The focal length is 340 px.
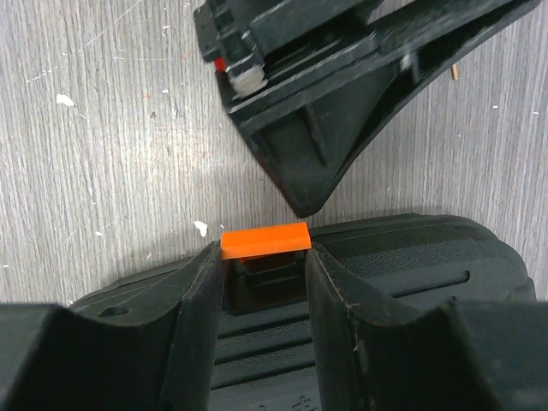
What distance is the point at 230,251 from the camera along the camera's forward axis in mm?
135

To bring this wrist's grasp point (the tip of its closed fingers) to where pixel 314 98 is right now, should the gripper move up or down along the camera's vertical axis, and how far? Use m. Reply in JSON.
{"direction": "up", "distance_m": 0.053}

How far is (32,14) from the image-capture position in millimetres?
182

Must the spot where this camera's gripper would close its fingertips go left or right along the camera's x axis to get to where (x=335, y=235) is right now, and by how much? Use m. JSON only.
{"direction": "right", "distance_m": 0.037}

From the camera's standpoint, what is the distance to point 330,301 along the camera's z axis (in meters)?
0.082

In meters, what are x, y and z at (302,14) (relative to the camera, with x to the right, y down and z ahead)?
(0.009, -0.053, 0.091)

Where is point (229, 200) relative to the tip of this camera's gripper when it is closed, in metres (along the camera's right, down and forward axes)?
(-0.022, -0.023, 0.058)

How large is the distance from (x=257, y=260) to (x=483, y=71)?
7.05 inches

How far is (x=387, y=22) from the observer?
103 millimetres

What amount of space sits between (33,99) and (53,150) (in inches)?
1.16

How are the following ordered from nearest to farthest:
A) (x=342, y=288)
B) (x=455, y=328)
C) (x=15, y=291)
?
1. (x=455, y=328)
2. (x=342, y=288)
3. (x=15, y=291)

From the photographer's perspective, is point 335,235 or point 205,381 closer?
point 205,381

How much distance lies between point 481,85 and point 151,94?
0.199 metres

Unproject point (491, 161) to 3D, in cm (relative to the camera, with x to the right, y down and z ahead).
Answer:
(14.2, -3.1, 21.3)

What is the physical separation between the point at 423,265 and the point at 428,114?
10.3cm

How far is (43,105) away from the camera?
19.0 centimetres

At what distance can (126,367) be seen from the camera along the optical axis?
52mm

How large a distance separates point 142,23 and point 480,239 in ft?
0.686

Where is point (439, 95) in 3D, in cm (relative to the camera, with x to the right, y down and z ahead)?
(10.4, -7.0, 20.4)

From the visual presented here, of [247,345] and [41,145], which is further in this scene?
[41,145]

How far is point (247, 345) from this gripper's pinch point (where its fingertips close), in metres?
0.045

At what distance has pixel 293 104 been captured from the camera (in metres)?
0.105

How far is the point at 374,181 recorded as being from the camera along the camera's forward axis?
211mm

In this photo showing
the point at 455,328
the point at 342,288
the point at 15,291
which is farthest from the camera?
the point at 15,291

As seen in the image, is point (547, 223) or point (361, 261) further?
point (547, 223)

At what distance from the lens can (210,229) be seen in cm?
21.0

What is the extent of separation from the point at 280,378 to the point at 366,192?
0.119 meters
